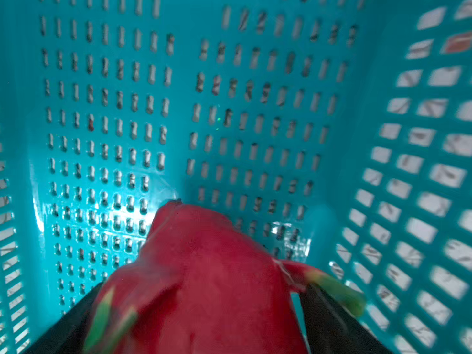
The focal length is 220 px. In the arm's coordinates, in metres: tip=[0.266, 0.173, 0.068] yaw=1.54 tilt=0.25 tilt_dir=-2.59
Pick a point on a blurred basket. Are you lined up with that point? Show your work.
Blurred basket: at (183, 83)
Going straight down, the gripper lands at: (217, 231)
Gap right in the picture ≈ -0.020 m
Gap up in the picture ≈ 0.085 m
Picture right, in the arm's axes = (cos(yaw), sin(yaw)) = (cos(1.54), sin(1.54)) = (0.031, 1.000)
Picture up, in the arm's axes = (-sin(yaw), cos(yaw)) = (-1.000, 0.031)
Move = gap right * picture right + gap up * picture up = -0.020 * (0.031, 1.000) + 0.085 * (-1.000, 0.031) = (-0.086, -0.017) m
Goal = tip + move = (0.266, 0.173) + (-0.086, -0.017) = (0.180, 0.156) m
Distance to move = sqrt((-0.086)^2 + (-0.017)^2) = 0.088 m
Lined up (within 0.02 m)? 0.088 >= 0.02, so no
